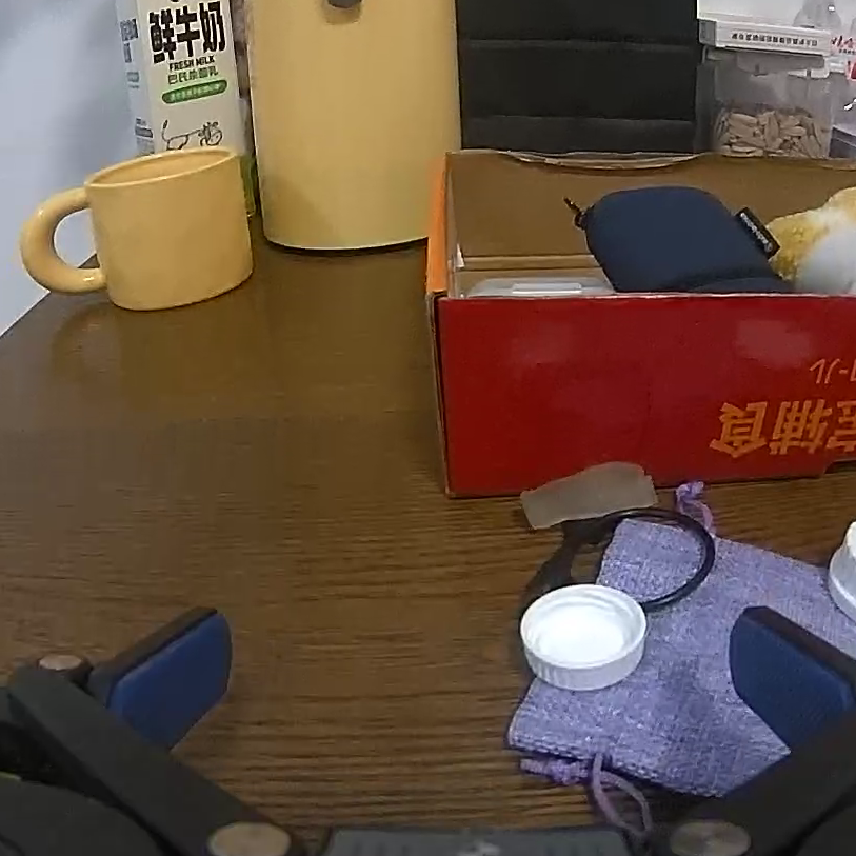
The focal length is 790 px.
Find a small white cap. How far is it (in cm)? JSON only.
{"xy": [582, 635], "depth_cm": 18.0}
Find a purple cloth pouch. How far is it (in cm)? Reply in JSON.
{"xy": [694, 664], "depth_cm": 17.9}
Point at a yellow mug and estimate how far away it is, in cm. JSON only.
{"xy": [159, 229], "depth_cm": 39.8}
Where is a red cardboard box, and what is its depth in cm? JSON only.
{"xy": [801, 392], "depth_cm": 23.7}
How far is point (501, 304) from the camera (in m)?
0.219
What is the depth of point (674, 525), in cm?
22.6
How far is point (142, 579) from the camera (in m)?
0.226
